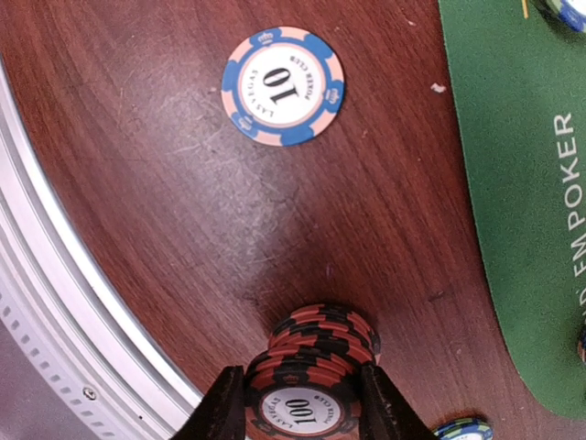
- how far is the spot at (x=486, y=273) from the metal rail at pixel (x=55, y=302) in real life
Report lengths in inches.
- 8.2 inches.
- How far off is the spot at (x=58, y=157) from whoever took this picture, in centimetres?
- 10.9 centimetres.
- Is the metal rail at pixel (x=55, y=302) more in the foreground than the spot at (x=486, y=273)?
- No.
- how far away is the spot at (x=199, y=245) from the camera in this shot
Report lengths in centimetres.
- 11.2 centimetres.
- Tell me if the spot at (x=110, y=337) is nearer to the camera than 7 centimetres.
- No.
